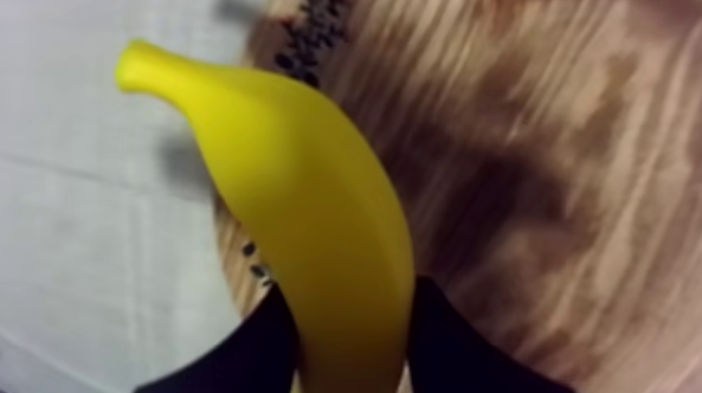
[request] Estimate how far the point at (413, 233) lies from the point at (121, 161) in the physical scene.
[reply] approximately 14 cm
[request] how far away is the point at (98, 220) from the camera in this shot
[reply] approximately 22 cm
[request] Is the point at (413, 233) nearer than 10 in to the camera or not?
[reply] yep
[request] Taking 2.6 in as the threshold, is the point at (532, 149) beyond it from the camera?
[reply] yep
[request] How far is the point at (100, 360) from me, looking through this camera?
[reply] approximately 27 cm
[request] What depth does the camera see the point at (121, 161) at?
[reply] approximately 20 cm
